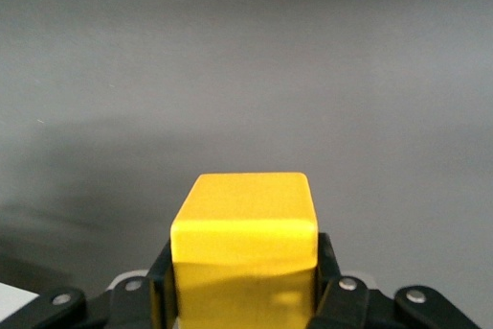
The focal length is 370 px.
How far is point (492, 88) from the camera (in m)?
0.46
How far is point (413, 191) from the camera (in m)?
0.49
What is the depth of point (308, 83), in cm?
47.1
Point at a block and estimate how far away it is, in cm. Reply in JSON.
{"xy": [243, 229], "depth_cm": 12.1}
